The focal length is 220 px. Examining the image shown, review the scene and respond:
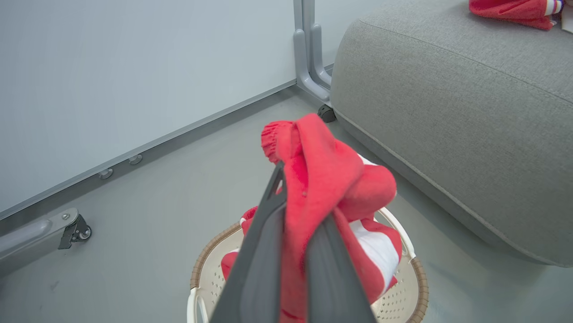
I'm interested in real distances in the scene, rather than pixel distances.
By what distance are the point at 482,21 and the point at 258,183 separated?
54.0cm

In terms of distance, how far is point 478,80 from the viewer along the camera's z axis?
297 mm

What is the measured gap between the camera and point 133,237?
0.509 meters

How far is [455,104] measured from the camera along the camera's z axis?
0.321 m

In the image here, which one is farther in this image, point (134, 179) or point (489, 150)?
point (134, 179)

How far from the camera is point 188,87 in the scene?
22.92 inches

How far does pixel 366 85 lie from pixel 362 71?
0.099 feet

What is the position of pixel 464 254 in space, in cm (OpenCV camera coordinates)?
(35.6, 19.8, 42.5)

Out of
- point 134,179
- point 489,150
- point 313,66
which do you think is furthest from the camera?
point 313,66

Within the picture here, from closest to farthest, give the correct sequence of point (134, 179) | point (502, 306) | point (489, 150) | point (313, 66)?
point (489, 150), point (502, 306), point (134, 179), point (313, 66)

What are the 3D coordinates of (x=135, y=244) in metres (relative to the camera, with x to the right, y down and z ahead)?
(-0.350, 0.208, 0.497)

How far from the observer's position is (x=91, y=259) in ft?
1.579

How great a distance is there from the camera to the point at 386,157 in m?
0.501

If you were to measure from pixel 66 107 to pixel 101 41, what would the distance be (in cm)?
16.5

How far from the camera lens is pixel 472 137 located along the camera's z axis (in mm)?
316

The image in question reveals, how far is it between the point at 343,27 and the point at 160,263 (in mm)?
874

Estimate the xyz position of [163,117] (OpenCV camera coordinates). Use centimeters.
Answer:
(-33.3, -10.1, 59.1)

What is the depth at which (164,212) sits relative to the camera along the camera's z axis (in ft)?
1.797

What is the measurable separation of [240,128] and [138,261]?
452 millimetres

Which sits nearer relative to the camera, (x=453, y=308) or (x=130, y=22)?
(x=453, y=308)

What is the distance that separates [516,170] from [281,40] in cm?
61.6

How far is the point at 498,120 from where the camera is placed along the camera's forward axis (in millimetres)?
284
